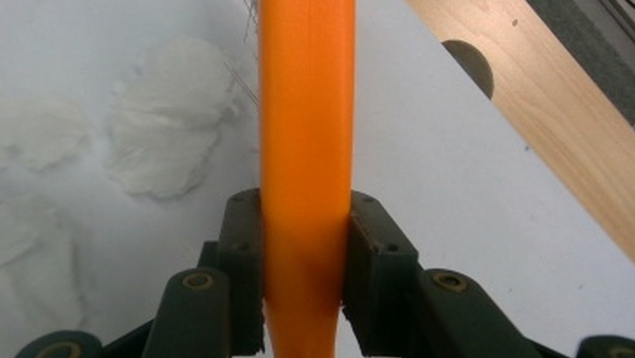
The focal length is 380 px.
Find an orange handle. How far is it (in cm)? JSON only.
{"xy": [306, 16], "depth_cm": 8.1}
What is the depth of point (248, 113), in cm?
17.7
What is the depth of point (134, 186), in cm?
16.1
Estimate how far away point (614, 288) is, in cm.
22.2
